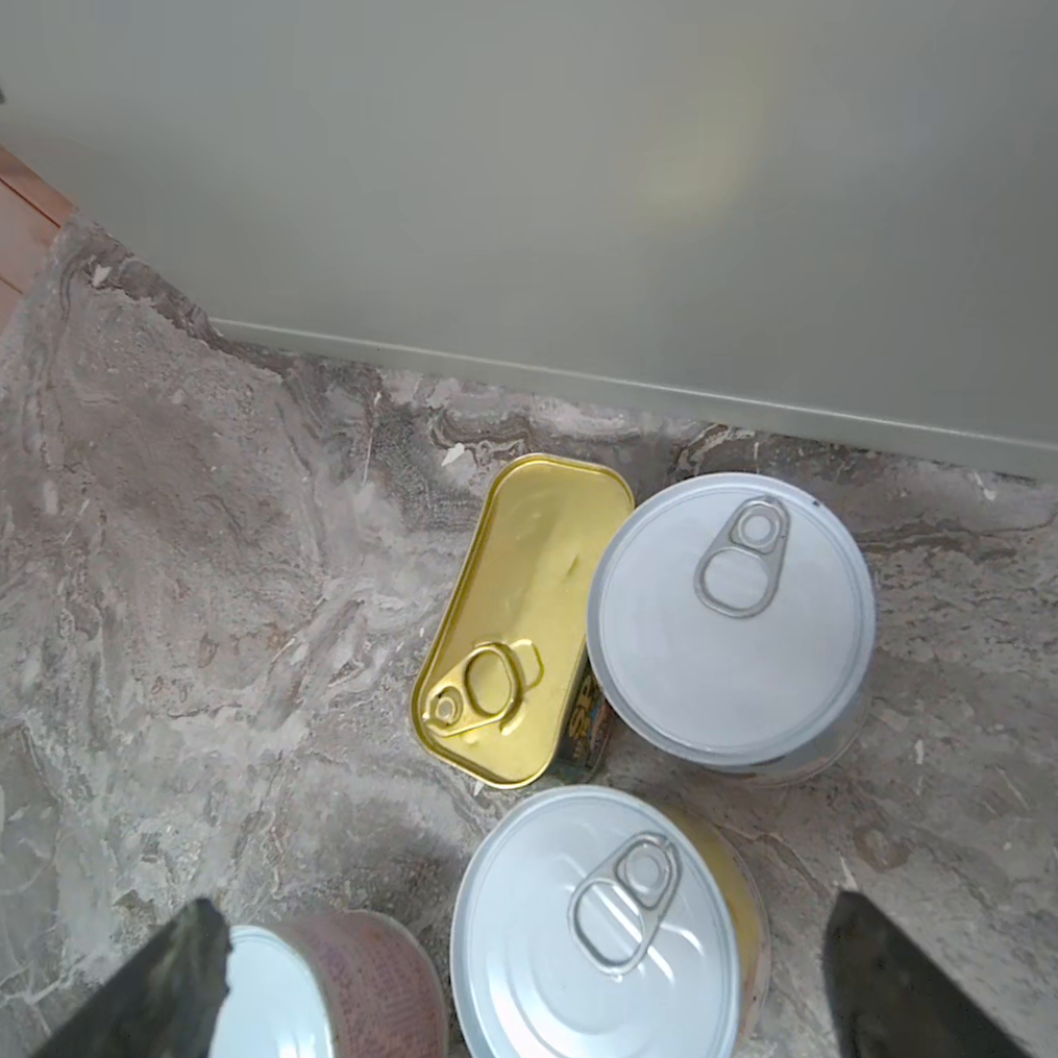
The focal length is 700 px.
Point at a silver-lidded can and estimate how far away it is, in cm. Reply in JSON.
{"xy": [735, 603], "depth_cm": 18.8}
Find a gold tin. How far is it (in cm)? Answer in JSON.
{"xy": [506, 693], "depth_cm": 22.0}
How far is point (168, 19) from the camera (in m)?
0.191
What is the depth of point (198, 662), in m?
0.349
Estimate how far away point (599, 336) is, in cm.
25.3
